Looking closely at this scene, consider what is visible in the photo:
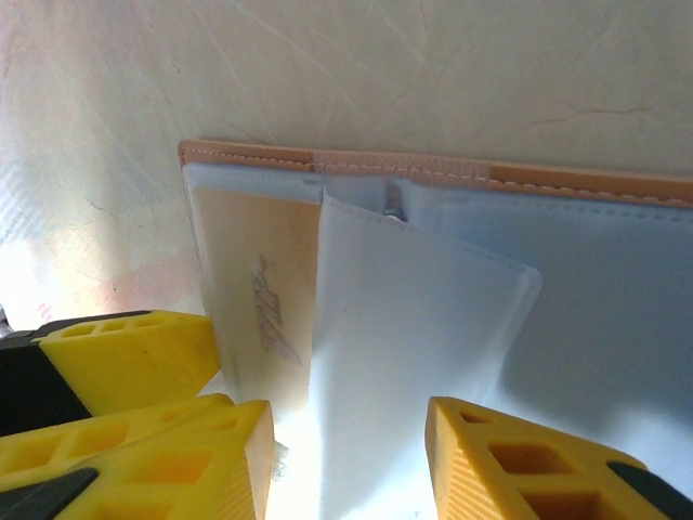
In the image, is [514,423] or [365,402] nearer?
[514,423]

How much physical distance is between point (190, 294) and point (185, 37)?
0.095 metres

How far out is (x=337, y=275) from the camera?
0.101 meters

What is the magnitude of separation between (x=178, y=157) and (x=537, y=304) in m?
0.122

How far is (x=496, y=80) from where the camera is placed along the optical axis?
0.078 meters

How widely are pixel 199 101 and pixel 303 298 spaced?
68mm

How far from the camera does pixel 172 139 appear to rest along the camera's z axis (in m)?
0.144

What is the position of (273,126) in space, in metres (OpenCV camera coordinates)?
(-0.018, -0.036, 0.114)

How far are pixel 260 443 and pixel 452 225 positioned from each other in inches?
2.26

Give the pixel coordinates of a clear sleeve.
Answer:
[422,325]

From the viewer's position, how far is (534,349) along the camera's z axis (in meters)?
0.087

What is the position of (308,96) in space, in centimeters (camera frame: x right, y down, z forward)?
(-0.8, -4.0, 10.4)

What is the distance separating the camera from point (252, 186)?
11.5 centimetres

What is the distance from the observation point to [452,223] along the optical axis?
0.285 ft

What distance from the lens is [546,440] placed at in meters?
0.070

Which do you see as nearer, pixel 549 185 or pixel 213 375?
pixel 549 185

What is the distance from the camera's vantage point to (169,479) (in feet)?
0.235

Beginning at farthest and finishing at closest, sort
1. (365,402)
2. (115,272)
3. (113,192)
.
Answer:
(115,272), (113,192), (365,402)
